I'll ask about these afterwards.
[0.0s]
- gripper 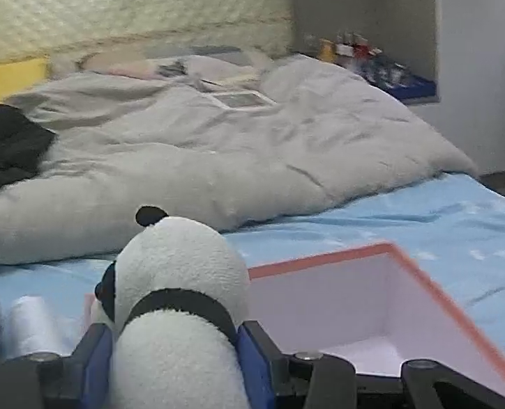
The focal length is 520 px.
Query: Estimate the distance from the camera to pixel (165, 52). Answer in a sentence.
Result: Pixel (165, 52) is at a depth of 1883mm.
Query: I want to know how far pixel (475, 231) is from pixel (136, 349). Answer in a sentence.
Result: Pixel (475, 231) and pixel (136, 349) are 727mm apart.
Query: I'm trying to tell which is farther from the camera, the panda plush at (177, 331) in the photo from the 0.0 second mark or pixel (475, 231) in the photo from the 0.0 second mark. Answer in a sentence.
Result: As for the panda plush at (177, 331) in the photo from the 0.0 second mark and pixel (475, 231) in the photo from the 0.0 second mark, the farther away is pixel (475, 231) in the photo from the 0.0 second mark.
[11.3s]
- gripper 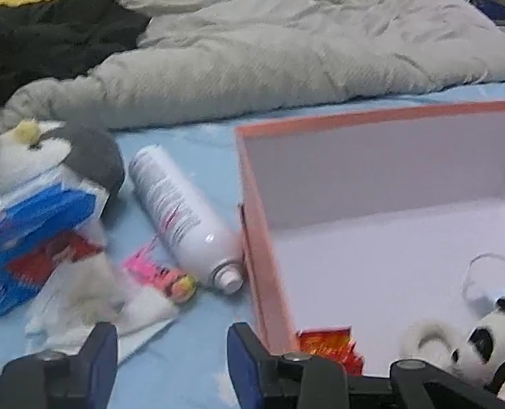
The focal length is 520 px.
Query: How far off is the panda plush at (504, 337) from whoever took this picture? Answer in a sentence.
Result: From the lens, the panda plush at (504, 337) is about 305mm away.
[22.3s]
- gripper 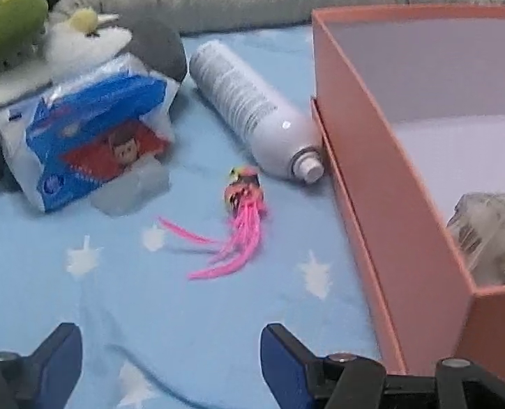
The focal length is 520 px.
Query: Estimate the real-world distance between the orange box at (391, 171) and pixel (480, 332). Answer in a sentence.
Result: The direct distance between the orange box at (391, 171) and pixel (480, 332) works out to 103mm.
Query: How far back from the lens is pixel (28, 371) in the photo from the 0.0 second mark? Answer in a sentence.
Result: Relative to the camera, pixel (28, 371) in the photo from the 0.0 second mark sits at a depth of 83mm.
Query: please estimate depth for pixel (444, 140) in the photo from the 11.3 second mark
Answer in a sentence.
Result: From where the picture was taken, pixel (444, 140) in the photo from the 11.3 second mark is about 508mm away.
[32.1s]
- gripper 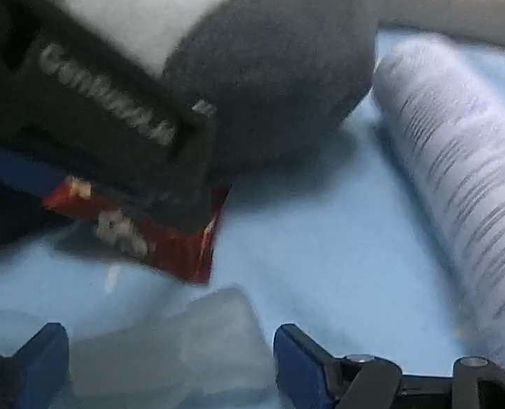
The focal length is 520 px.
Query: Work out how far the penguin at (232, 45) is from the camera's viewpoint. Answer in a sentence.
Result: The z-distance from the camera to the penguin at (232, 45) is 192mm.
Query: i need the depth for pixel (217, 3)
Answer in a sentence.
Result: The depth of pixel (217, 3) is 193mm.
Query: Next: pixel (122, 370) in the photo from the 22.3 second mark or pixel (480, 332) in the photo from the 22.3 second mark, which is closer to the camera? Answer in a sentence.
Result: Of the two, pixel (122, 370) in the photo from the 22.3 second mark and pixel (480, 332) in the photo from the 22.3 second mark, the one nearest the camera is pixel (480, 332) in the photo from the 22.3 second mark.
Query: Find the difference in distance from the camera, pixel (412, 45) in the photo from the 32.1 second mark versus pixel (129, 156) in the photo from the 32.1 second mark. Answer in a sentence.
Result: Along the optical axis, pixel (412, 45) in the photo from the 32.1 second mark is offset behind pixel (129, 156) in the photo from the 32.1 second mark by 163mm.
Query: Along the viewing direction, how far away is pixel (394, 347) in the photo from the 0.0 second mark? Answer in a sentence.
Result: The camera depth at pixel (394, 347) in the photo from the 0.0 second mark is 525mm.
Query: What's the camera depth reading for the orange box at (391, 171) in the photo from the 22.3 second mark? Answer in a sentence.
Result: Looking through the camera, the orange box at (391, 171) in the photo from the 22.3 second mark is about 252mm away.
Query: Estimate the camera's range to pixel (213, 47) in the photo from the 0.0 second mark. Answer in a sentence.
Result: The distance from the camera to pixel (213, 47) in the photo from the 0.0 second mark comes out to 1863mm.
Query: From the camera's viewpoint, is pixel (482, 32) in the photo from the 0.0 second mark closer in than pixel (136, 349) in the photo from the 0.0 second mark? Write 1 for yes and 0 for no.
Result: 0
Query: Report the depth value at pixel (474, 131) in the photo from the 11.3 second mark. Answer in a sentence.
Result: The range from the camera to pixel (474, 131) in the photo from the 11.3 second mark is 505mm.
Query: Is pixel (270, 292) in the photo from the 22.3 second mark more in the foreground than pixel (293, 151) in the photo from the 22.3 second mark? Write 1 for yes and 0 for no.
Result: 1
